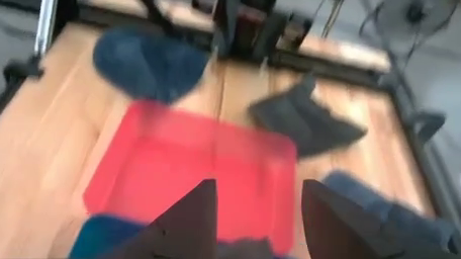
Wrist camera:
**Determine whether the red tray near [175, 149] is within 0.3 m of the end-effector fingertips. Format: JSON**
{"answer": false}

